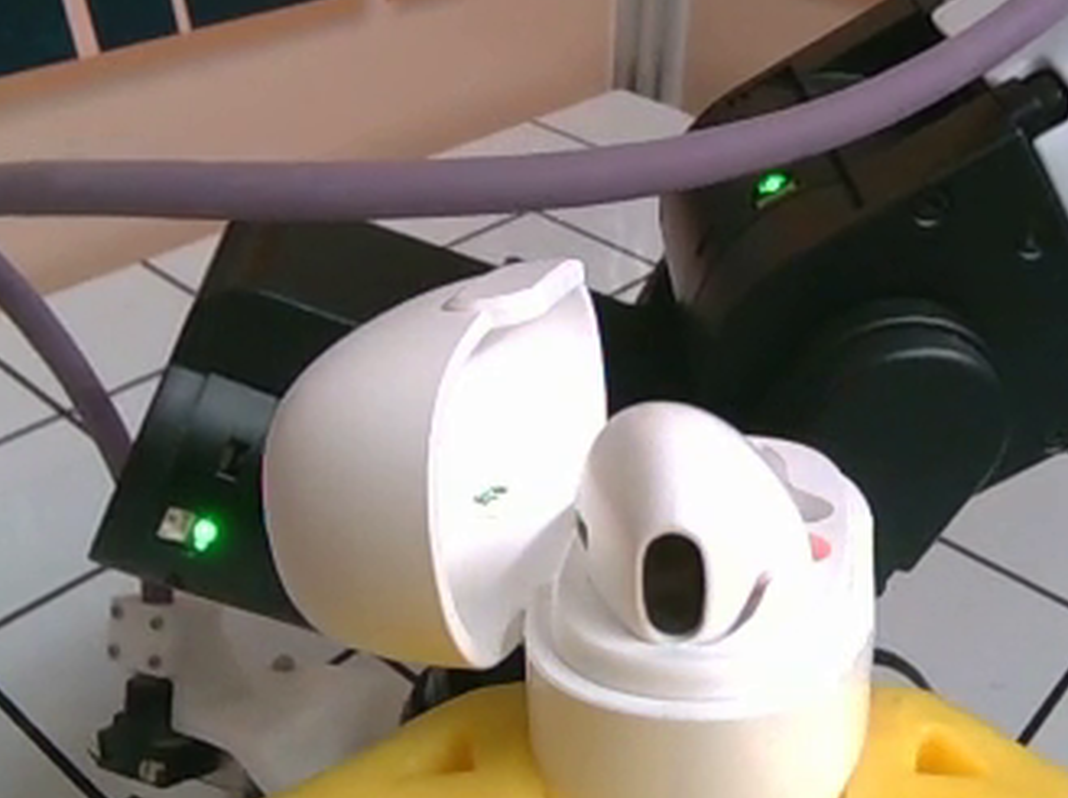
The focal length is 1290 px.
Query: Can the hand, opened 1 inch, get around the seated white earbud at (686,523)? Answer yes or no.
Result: yes
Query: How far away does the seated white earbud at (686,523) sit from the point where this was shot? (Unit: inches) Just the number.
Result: 2.8
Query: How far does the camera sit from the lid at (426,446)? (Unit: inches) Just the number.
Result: 2.9
